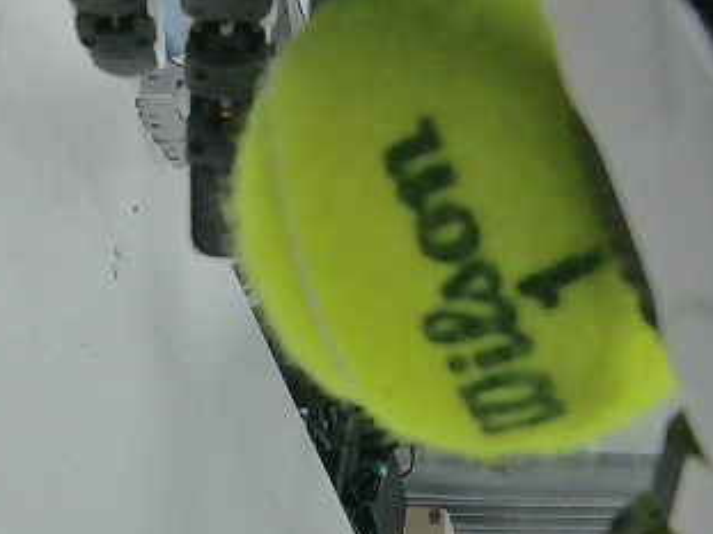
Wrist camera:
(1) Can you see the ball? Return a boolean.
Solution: True
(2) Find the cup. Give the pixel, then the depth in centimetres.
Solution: Not in view
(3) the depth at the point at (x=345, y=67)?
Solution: 10.1 centimeters
